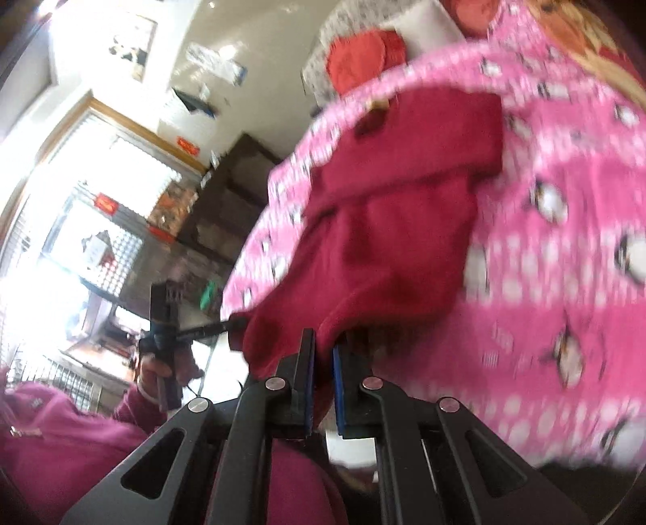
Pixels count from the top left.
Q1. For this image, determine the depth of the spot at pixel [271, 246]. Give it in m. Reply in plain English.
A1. The depth at the spot at pixel [271, 246] is 0.574 m.

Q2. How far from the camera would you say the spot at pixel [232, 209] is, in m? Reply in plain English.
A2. The camera is separated from the spot at pixel [232, 209] by 2.532 m.

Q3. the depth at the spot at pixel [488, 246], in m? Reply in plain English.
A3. The range from the camera to the spot at pixel [488, 246] is 0.191 m.

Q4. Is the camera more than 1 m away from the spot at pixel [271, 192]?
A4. nope

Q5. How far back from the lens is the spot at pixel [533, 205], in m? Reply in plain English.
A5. The spot at pixel [533, 205] appears at a camera distance of 0.164 m.

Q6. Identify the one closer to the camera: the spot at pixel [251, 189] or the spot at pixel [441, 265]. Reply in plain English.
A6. Of the spot at pixel [251, 189] and the spot at pixel [441, 265], the lower depth value goes to the spot at pixel [441, 265].

